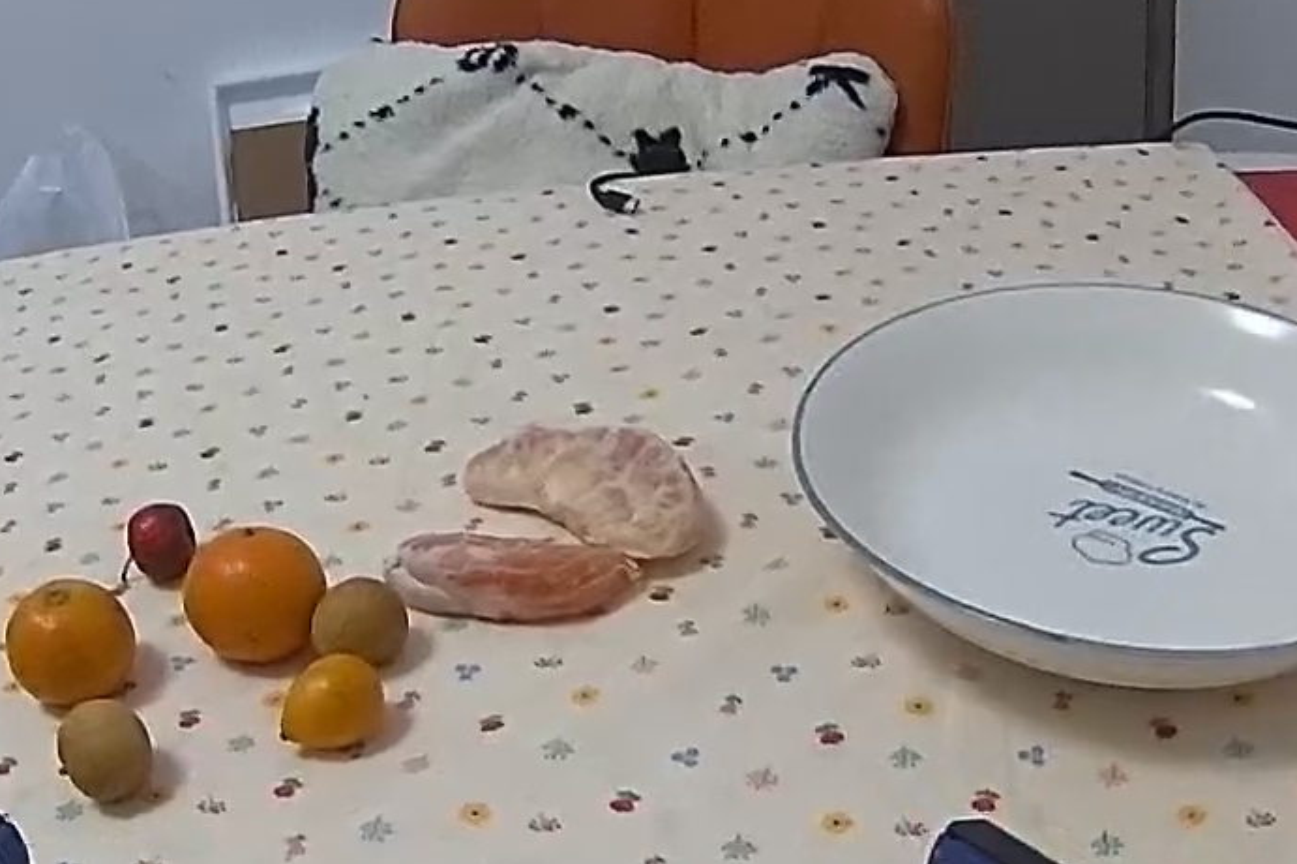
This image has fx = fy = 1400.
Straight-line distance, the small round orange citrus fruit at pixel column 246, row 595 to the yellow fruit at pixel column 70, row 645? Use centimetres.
5.4 cm

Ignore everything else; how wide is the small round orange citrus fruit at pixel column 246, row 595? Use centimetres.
3.9 cm

